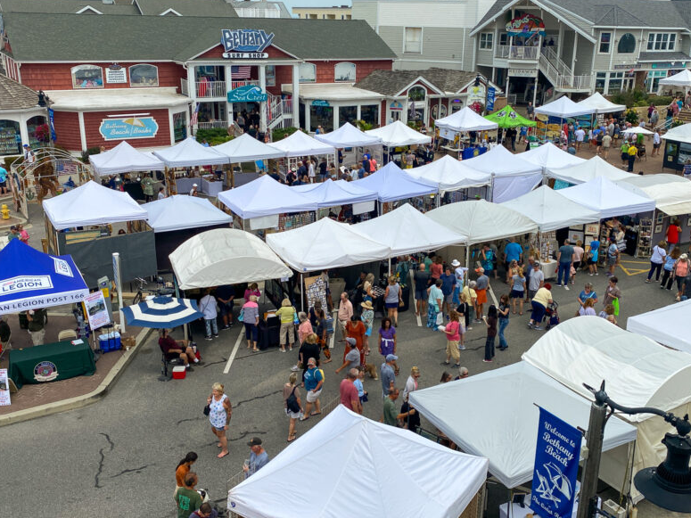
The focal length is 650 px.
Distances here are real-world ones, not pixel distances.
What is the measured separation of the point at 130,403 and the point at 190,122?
23.7 meters

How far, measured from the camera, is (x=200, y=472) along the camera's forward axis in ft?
35.1

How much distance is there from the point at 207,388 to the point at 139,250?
18.4 ft

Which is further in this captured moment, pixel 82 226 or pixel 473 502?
pixel 82 226

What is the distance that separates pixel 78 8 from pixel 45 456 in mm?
47593

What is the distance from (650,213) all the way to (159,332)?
49.4 feet

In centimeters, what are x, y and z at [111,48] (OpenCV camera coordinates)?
(-1226, -1105, 3439)

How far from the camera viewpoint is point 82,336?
14.6 meters

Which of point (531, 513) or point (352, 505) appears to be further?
point (531, 513)

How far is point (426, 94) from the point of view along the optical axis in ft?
124

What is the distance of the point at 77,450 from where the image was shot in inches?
448

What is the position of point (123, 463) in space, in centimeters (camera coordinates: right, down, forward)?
(-365, 336, 1101)

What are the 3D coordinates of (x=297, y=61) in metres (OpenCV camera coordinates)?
(-2.67, -11.01, 36.06)

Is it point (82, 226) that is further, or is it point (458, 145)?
point (458, 145)

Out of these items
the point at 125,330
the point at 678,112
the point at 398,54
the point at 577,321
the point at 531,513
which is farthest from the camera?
the point at 398,54

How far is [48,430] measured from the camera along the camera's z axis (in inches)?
472

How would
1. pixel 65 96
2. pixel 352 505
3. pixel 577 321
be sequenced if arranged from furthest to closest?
1. pixel 65 96
2. pixel 577 321
3. pixel 352 505

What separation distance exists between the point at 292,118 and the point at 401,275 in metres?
22.1

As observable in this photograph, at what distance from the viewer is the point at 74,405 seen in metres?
12.7

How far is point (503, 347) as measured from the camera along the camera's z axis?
14.8m

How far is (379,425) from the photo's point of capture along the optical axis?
8416mm

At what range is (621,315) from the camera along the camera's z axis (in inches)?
649

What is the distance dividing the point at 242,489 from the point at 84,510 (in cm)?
354
